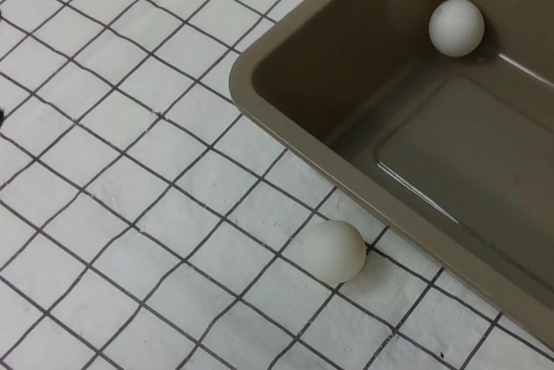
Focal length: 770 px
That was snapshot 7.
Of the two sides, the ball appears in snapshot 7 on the right.
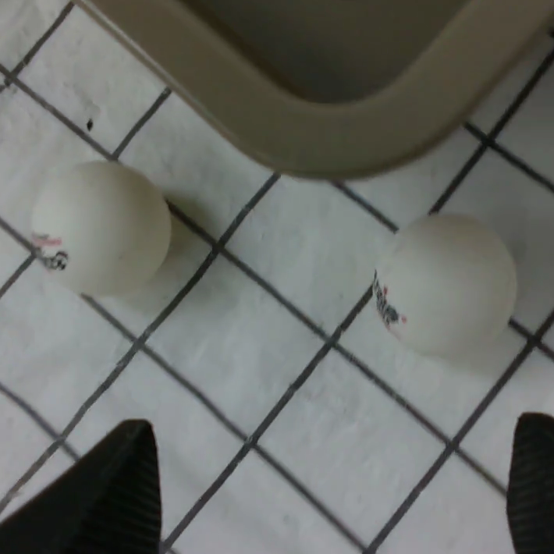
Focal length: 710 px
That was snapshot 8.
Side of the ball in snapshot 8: left.
